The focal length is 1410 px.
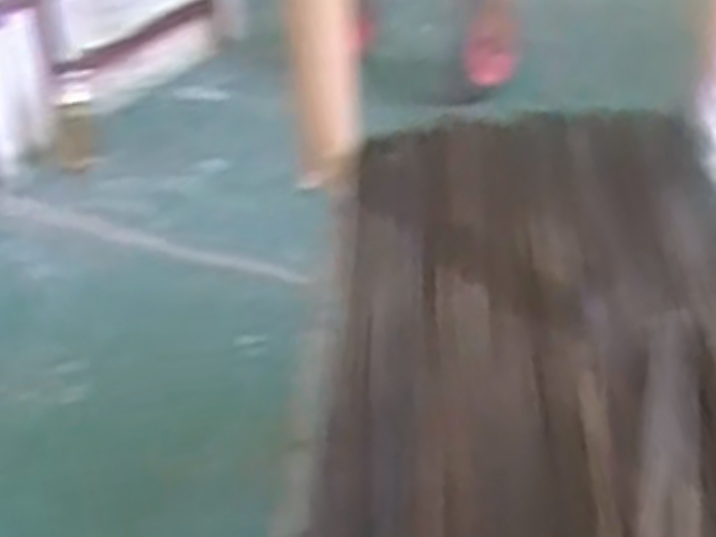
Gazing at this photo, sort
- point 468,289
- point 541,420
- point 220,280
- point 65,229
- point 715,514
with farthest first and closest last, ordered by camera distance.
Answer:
point 65,229 > point 220,280 > point 468,289 > point 541,420 > point 715,514

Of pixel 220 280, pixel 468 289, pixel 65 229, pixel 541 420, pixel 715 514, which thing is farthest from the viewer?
pixel 65 229

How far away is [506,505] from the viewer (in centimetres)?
152.7

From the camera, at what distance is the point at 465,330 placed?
174.7 cm

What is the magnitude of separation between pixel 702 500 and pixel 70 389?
1.34m

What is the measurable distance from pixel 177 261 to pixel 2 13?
58.3 cm

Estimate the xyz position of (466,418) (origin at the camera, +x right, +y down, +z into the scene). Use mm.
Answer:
(126, 172, 1627)

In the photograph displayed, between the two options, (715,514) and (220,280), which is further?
(220,280)

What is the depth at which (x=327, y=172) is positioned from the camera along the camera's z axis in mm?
1984

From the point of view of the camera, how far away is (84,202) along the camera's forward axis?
284.0 cm

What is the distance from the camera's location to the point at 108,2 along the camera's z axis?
2.70 m

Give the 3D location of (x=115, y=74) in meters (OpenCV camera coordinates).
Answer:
(-0.492, -0.396, 2.881)

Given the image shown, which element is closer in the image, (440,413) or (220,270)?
(440,413)

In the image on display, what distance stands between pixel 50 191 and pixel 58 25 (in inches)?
13.55

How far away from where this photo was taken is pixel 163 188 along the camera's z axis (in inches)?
110.48

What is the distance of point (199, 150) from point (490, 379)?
4.022 ft

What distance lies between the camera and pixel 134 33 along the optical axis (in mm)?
2859

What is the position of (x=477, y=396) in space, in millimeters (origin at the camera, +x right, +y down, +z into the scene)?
(141, 151, 1663)

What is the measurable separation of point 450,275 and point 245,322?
58.0cm

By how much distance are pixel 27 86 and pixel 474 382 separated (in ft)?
4.63

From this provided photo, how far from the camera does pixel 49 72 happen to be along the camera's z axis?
2.81m

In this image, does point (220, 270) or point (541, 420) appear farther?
point (220, 270)

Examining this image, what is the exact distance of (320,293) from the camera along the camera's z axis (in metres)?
2.25
